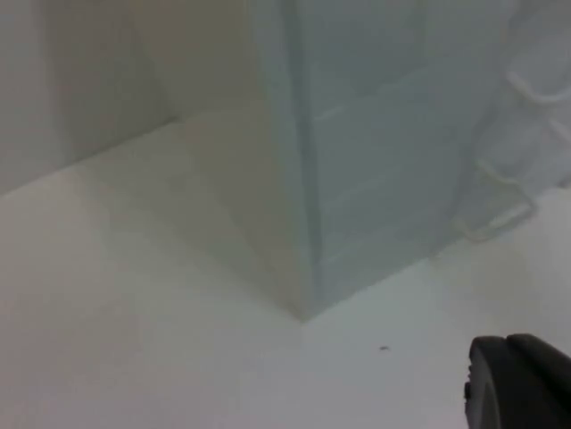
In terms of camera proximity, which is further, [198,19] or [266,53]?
[198,19]

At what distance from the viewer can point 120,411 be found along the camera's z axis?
0.434 meters

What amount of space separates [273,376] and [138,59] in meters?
0.299

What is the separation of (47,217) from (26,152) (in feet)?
0.207

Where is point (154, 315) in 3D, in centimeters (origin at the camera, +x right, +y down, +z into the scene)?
(-11.5, 7.8, 47.2)

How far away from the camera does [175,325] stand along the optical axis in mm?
466

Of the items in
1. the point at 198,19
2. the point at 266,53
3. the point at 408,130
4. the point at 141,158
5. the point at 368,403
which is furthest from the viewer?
the point at 141,158

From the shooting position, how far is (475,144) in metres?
0.347

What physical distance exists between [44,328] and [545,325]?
0.418 m

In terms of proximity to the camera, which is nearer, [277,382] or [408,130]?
[408,130]

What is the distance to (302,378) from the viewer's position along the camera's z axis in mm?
439

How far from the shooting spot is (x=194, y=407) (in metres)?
0.432

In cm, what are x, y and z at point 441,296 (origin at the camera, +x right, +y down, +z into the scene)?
(12.9, 6.1, 46.7)

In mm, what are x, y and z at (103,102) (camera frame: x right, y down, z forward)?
(-171, -113, 510)

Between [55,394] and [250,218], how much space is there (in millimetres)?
210

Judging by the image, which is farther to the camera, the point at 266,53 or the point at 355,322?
the point at 355,322

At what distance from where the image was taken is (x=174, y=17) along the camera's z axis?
11.76 inches

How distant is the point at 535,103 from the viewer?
0.344 meters

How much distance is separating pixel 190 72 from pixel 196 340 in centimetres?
22.1

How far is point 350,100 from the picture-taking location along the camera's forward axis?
0.245m

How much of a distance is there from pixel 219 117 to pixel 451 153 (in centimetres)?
14.6

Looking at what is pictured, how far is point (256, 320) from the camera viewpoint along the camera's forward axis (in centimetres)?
46.5

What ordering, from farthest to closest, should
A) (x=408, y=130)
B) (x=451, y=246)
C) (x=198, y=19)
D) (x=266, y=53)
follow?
(x=451, y=246) → (x=408, y=130) → (x=198, y=19) → (x=266, y=53)
